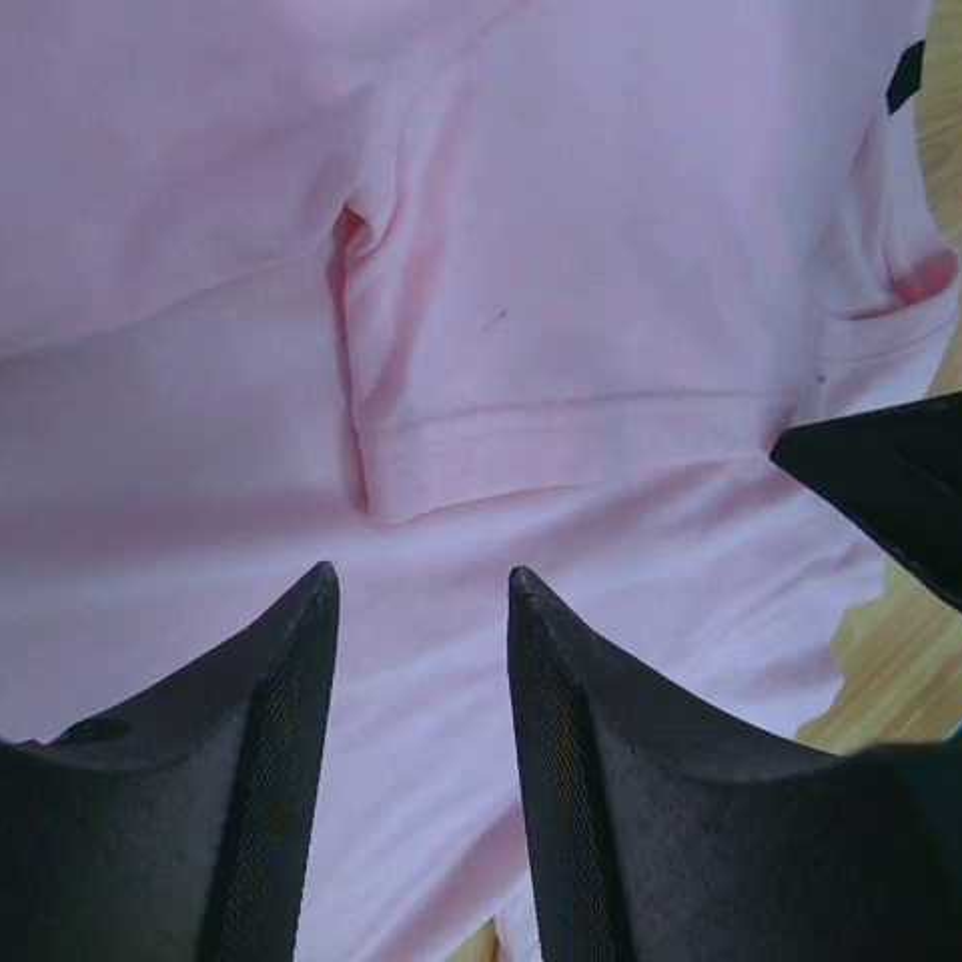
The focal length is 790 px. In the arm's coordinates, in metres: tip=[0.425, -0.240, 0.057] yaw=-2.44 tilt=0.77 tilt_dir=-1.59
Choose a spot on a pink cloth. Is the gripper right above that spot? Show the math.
Pink cloth: at (175, 301)
Spot straight below the gripper: (318, 522)
Error right in the image ≈ -0.030 m
Error up in the image ≈ 0.053 m
Image right, in the arm's axes = (cos(yaw), sin(yaw)) = (cos(-2.44), sin(-2.44)) = (-0.764, -0.645)
Image up, in the arm's axes = (-sin(yaw), cos(yaw)) = (0.645, -0.764)
Move = error right × image right + error up × image up = -0.030 × (-0.764, -0.645) + 0.053 × (0.645, -0.764) = (0.057, -0.021) m
New position = tip + move = (0.425, -0.240) + (0.057, -0.021) = (0.482, -0.261) m
Length of the move = √(0.057² + (-0.021)²) = 0.061 m
Lined up (within 0.02 m)? 0.061 ≥ 0.02, so no
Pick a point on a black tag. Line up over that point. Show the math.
Black tag: at (904, 85)
Spot straight below the gripper: (318, 522)
Error right in the image ≈ 0.208 m
Error up in the image ≈ 0.113 m
Image right, in the arm's axes = (cos(yaw), sin(yaw)) = (cos(-2.44), sin(-2.44)) = (-0.764, -0.645)
Image up, in the arm's axes = (-sin(yaw), cos(yaw)) = (0.645, -0.764)
Move = error right × image right + error up × image up = 0.208 × (-0.764, -0.645) + 0.113 × (0.645, -0.764) = (-0.086, -0.220) m
New position = tip + move = (0.425, -0.240) + (-0.086, -0.220) = (0.339, -0.460) m
Length of the move = √((-0.086)² + (-0.220)²) = 0.236 m
Lined up before moving (within 0.02 m)? 0.236 ≥ 0.02, so no
